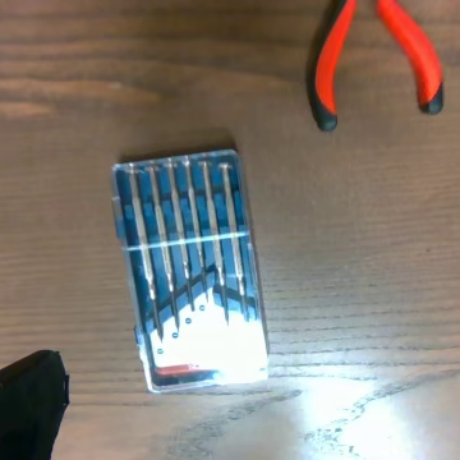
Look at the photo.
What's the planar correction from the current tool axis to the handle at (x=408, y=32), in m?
right by 0.074 meters, up by 0.070 meters
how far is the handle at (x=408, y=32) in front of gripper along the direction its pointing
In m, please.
0.174 meters
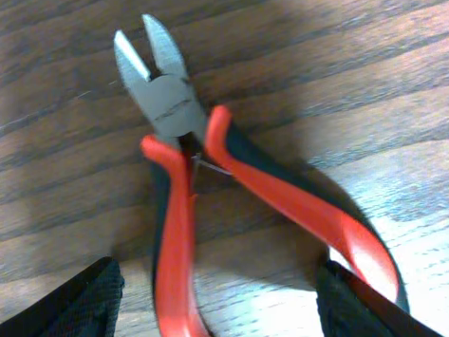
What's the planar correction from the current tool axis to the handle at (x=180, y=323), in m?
left by 0.011 meters, down by 0.007 meters
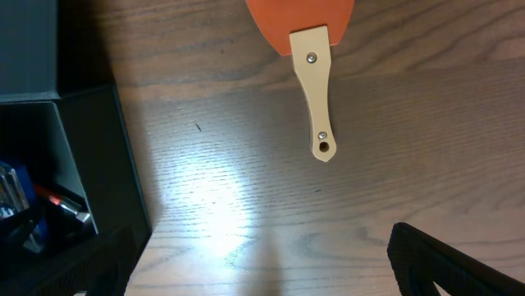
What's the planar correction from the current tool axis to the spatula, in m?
right by 0.034 meters, up by 0.072 meters
